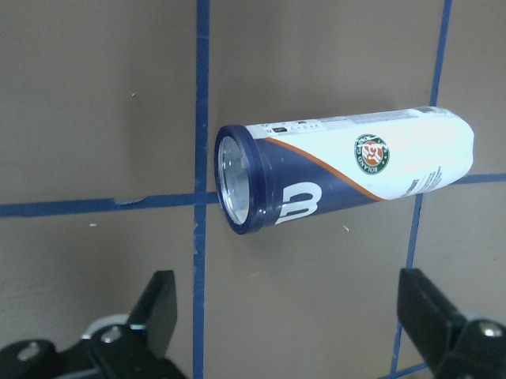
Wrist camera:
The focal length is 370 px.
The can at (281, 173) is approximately 67 millimeters in width.
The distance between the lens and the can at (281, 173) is 234 millimeters.
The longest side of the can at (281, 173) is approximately 213 millimeters.
